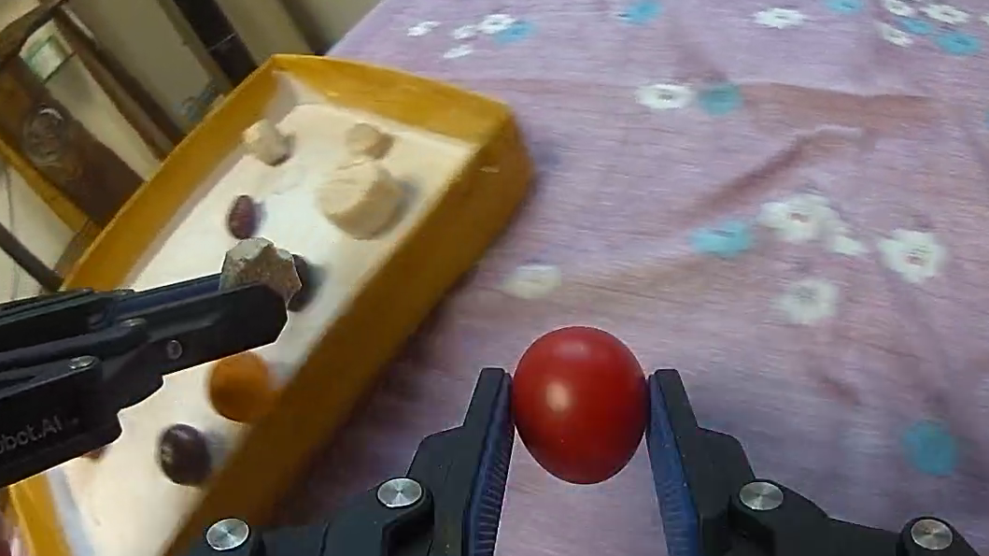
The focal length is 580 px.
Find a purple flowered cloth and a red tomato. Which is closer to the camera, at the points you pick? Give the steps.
Purple flowered cloth: pixel (957, 214), depth ≈ 17.8 cm
Red tomato: pixel (578, 387), depth ≈ 10.5 cm
Depths: 10.5 < 17.8
Closer to the camera: red tomato
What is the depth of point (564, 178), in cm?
25.6
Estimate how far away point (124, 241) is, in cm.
28.8
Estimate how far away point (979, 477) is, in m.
0.125
